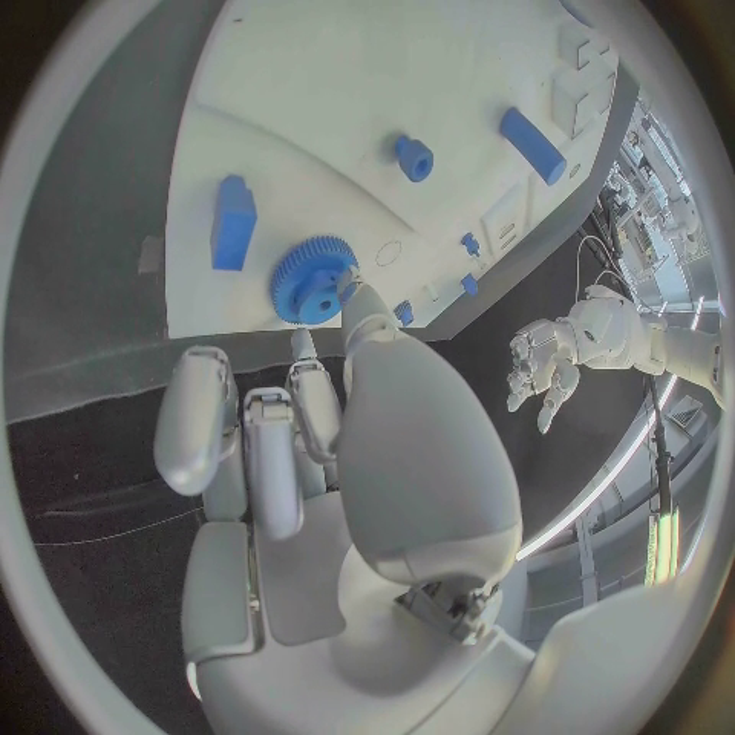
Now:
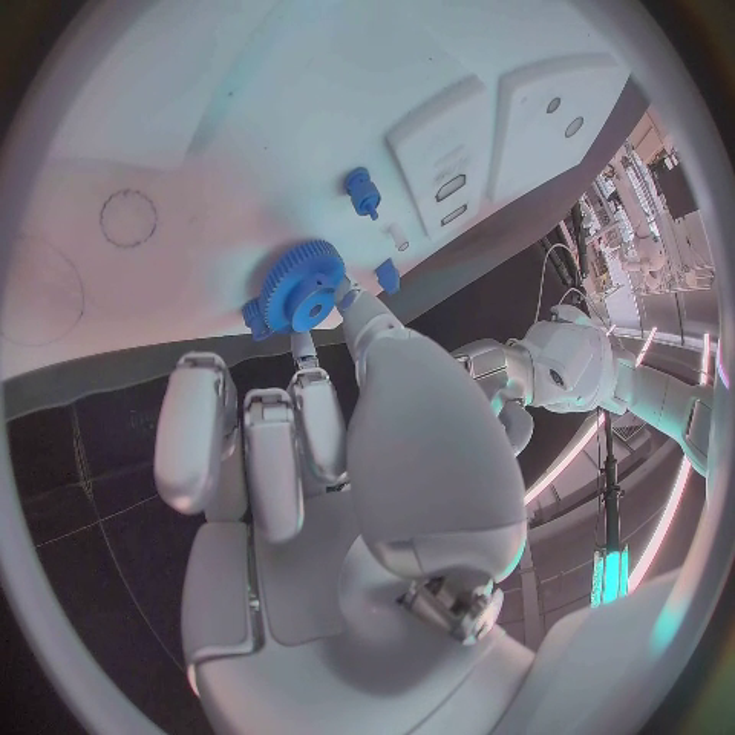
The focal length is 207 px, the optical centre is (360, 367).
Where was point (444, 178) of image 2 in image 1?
[505, 226]
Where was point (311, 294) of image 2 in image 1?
moved
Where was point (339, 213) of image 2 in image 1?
[456, 252]
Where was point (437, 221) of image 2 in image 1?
[499, 247]
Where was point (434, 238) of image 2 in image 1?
[497, 256]
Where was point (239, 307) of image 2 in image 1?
[395, 305]
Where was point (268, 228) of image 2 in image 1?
[429, 261]
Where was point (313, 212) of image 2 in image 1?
[447, 252]
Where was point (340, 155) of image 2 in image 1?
[465, 228]
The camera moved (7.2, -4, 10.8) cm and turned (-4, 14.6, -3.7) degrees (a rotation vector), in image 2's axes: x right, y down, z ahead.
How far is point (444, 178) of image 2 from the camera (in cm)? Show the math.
Match in image 1: (505, 226)
Lens distortion: too large to triangulate
Depth ≈ 10.0 cm
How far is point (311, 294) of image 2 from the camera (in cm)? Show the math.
Match in image 1: it moved, so can't triangulate
Depth ≈ 11.6 cm
